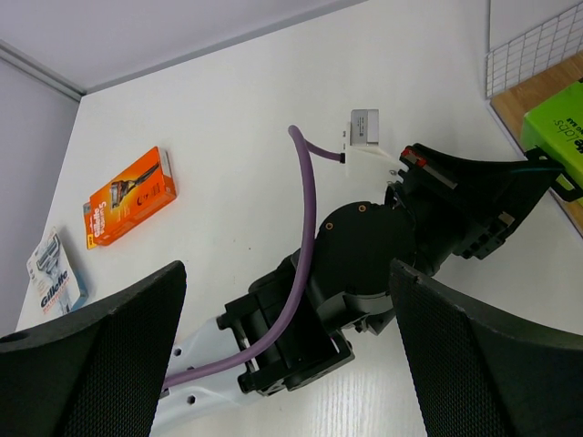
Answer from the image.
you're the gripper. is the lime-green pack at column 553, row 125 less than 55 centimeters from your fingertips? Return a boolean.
true

